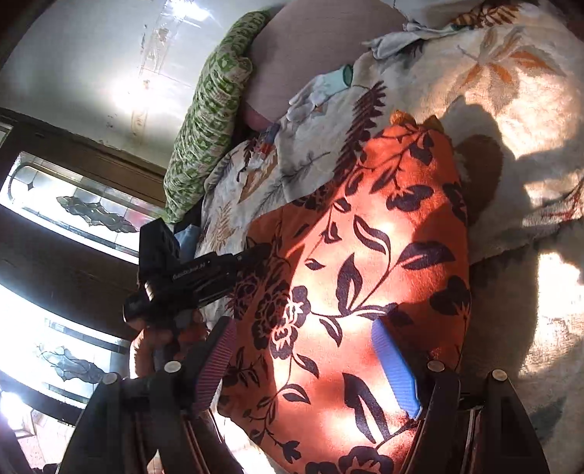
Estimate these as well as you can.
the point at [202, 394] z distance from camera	6.5 cm
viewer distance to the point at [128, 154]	113.3 cm
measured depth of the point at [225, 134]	59.5 cm
